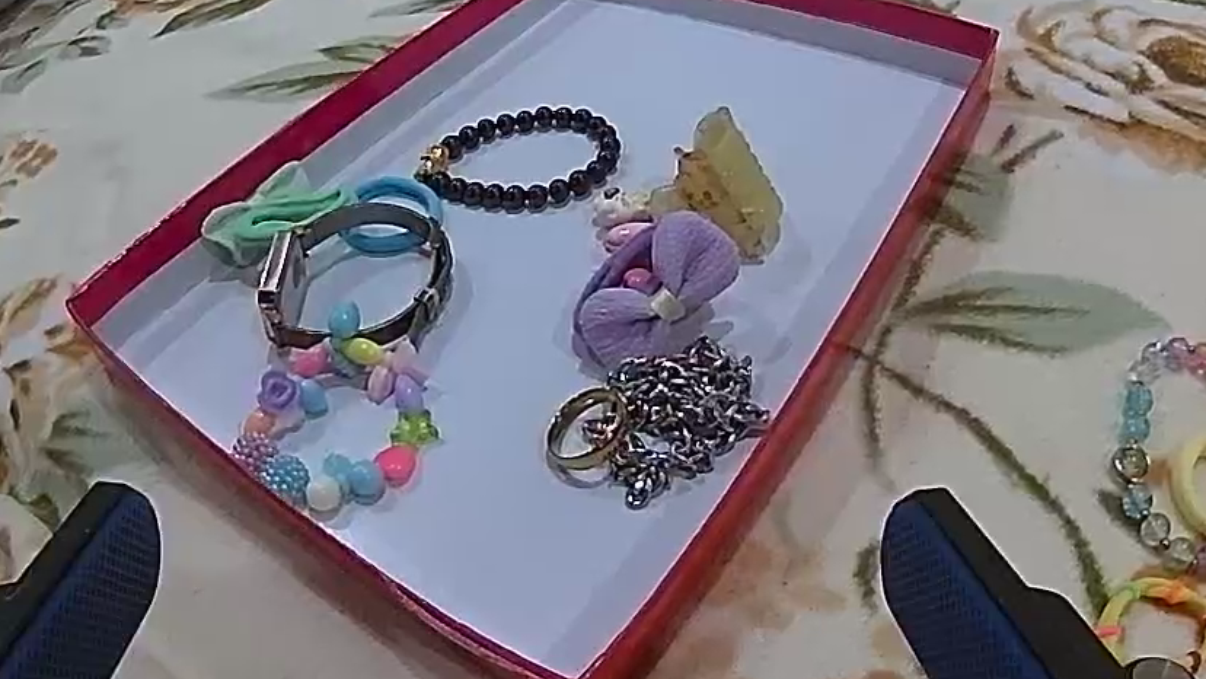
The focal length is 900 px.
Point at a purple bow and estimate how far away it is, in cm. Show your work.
Position in the image: (678, 257)
Opposite edges: (595, 360), (709, 222)
Span in pixels = √((709 - 595)² + (360 - 222)²) = 179 px
Real span ≈ 4.9 cm
Depth = focal length · real span / span in pixels = 900 · 4.9 / 179 = 24.6 cm
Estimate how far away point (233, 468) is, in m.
0.21
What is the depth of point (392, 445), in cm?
24.3
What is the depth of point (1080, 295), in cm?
22.8
